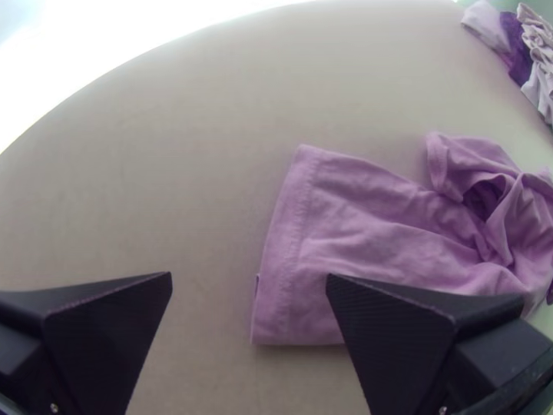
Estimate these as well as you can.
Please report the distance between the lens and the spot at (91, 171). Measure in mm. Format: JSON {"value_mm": 234}
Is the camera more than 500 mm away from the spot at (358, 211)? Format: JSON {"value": false}
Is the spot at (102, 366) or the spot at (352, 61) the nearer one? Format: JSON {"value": "spot at (102, 366)"}
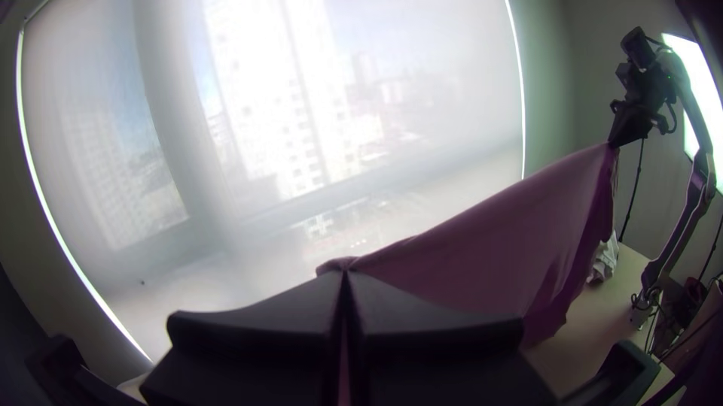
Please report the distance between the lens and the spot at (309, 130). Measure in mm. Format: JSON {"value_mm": 656}
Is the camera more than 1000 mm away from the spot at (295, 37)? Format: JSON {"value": false}
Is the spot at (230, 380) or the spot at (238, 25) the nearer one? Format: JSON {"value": "spot at (230, 380)"}
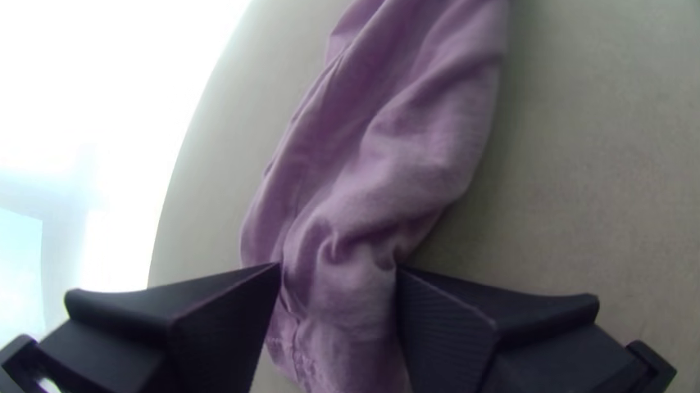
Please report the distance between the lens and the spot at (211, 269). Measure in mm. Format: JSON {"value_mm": 218}
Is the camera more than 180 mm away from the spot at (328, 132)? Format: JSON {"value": false}
